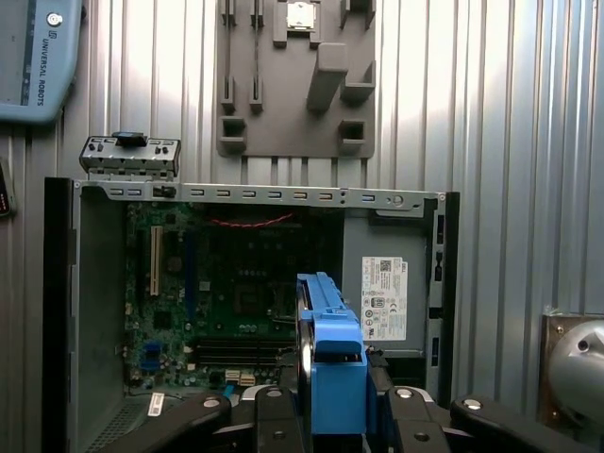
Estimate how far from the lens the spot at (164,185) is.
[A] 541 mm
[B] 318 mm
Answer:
B
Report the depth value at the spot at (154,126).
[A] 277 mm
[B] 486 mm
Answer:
B
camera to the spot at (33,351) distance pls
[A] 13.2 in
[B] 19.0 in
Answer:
B
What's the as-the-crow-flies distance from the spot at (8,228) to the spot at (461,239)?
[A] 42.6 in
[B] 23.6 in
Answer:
B
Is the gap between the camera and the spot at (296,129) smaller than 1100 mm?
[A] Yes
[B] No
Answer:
A
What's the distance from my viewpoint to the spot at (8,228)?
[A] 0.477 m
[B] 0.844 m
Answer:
A
